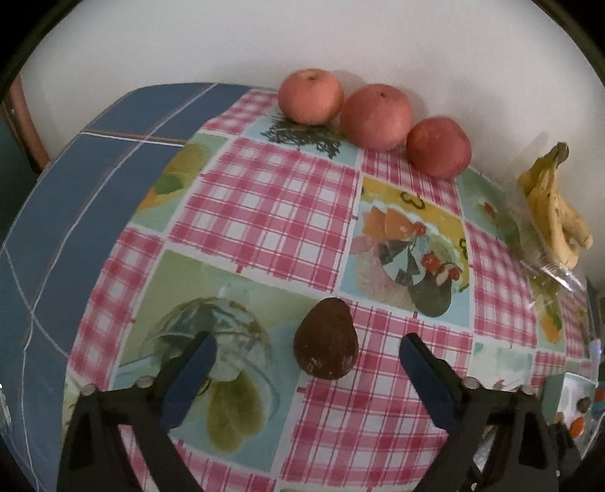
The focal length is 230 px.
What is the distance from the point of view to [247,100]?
0.775 feet

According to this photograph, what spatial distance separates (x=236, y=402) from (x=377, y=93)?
0.901 feet

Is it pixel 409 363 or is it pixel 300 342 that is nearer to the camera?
pixel 409 363

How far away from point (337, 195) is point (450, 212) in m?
0.124

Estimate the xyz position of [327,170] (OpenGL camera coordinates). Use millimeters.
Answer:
(18, 84, -190)

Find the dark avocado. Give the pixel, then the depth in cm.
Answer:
(325, 338), 10.9 cm

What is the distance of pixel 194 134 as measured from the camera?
0.195m

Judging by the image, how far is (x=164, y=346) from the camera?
0.381 feet

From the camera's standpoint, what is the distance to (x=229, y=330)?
12.8 cm

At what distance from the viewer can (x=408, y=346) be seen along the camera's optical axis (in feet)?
0.310

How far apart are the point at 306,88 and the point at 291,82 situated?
0.021 metres

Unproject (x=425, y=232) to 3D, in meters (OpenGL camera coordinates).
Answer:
(0.101, 0.029, -0.178)

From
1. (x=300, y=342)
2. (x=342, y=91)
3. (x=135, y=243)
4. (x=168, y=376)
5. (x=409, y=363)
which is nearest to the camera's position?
(x=168, y=376)

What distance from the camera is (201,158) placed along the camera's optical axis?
17.7 cm

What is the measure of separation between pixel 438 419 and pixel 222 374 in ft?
0.368

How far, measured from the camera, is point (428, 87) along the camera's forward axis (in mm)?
198

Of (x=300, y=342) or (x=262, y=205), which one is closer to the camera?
(x=300, y=342)

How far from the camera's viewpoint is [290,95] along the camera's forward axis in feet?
0.617
